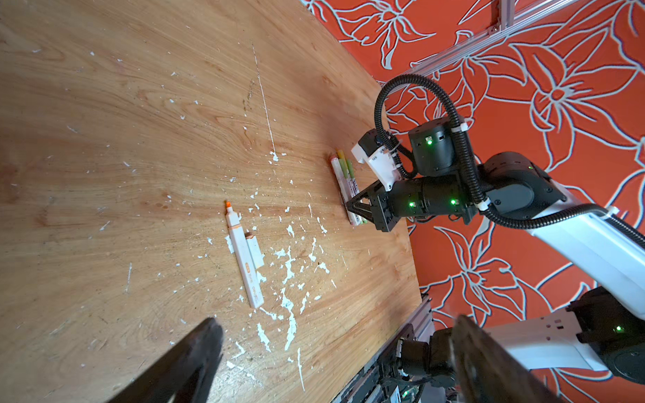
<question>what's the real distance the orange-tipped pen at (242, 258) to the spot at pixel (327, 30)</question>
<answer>0.574 m</answer>
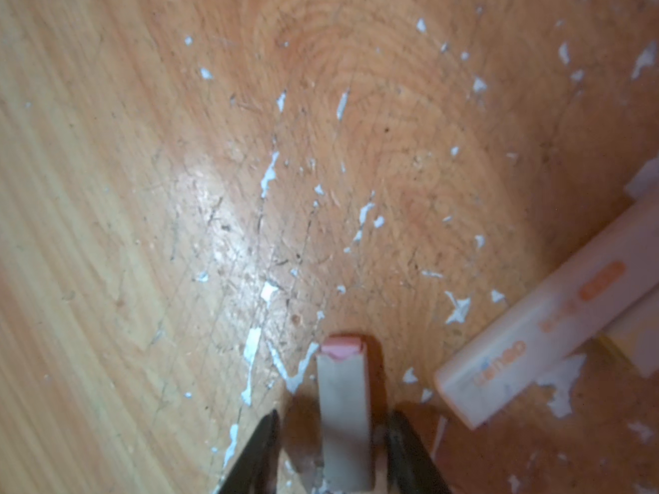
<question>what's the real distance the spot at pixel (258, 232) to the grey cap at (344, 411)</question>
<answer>0.052 m</answer>
